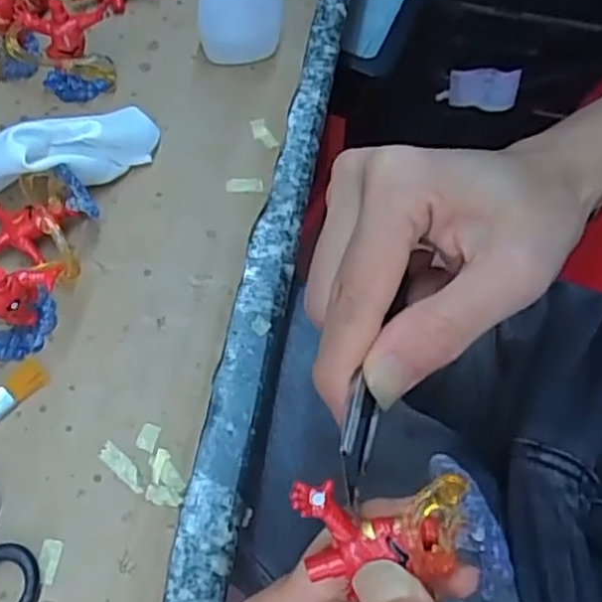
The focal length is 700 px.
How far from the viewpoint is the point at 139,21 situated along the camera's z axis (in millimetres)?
396

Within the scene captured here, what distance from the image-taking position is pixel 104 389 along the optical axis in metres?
0.296

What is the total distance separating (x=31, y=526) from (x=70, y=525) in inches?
0.60

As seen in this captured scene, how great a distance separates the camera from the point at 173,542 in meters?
0.277

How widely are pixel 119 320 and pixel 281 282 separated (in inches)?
3.14

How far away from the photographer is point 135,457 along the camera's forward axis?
0.285 m

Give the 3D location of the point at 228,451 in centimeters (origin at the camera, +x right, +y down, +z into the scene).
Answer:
(-3.2, 6.4, 29.7)

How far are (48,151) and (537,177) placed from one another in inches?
8.39

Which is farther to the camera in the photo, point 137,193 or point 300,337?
point 300,337

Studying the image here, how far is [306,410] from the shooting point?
372mm

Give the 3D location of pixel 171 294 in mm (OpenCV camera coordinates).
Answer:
(-61, -3, 319)

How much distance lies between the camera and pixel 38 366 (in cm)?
29.5

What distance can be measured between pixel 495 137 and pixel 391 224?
1026 mm

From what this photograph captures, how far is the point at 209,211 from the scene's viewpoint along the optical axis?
1.128 feet

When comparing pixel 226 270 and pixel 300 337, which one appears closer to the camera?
pixel 226 270

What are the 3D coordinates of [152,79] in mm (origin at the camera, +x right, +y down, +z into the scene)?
(-83, -123, 376)

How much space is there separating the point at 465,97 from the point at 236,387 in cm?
93.0

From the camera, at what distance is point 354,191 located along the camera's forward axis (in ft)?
0.756

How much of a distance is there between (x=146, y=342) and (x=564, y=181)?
0.592 feet

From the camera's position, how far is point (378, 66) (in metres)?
0.626
